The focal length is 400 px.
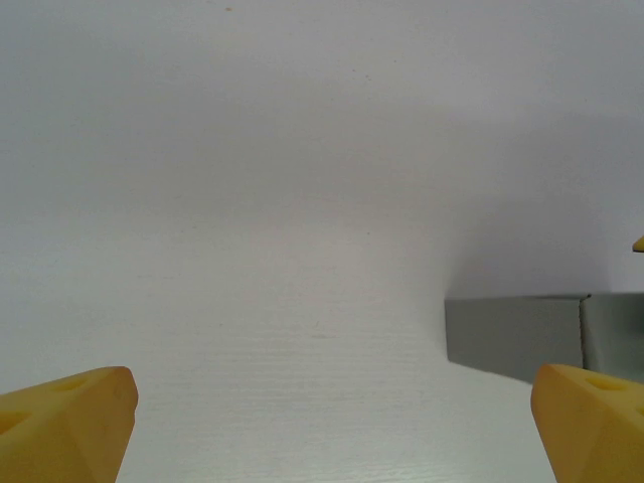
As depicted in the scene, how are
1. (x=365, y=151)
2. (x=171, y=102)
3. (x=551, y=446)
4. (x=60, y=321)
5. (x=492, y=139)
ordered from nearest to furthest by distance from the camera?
(x=551, y=446)
(x=60, y=321)
(x=171, y=102)
(x=365, y=151)
(x=492, y=139)

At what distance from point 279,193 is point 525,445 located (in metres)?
0.236

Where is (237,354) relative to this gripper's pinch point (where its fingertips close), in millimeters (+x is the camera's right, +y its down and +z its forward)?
(-47, 29, 128)

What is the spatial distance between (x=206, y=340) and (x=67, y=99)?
15.4 cm

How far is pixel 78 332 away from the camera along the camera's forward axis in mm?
200

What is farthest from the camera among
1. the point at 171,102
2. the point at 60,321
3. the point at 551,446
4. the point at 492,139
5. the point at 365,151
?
the point at 492,139

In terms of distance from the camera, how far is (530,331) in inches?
7.74

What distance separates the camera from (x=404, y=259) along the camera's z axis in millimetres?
261

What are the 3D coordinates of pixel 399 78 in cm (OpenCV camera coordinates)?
(5.9, -11.7, 28.4)

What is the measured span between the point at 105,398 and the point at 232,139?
18.4 cm

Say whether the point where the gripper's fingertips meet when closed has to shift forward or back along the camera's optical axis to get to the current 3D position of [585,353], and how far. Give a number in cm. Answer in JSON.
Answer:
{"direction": "forward", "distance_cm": 7.6}

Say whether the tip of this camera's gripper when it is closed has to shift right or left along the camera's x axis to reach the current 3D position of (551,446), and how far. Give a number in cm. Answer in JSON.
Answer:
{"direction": "right", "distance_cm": 5.0}

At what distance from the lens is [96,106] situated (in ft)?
0.721

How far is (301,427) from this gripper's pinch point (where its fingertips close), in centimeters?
15.0

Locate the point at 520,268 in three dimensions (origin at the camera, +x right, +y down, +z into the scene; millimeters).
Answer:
(148, 20, 289)

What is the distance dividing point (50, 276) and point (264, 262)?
110 millimetres

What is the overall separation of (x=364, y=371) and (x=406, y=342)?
0.033 metres

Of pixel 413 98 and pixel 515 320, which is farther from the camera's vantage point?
pixel 413 98

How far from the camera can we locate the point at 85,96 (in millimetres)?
219

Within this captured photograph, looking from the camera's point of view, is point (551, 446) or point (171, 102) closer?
point (551, 446)

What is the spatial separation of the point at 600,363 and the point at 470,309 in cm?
8.3

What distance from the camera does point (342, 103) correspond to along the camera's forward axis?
26.7 centimetres

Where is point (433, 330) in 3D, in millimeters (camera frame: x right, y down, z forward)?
(75, 59, 259)

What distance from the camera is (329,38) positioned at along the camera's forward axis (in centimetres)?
27.2

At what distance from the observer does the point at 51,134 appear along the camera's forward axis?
0.210 metres

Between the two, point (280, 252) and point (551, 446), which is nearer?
point (551, 446)

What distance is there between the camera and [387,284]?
0.836 ft
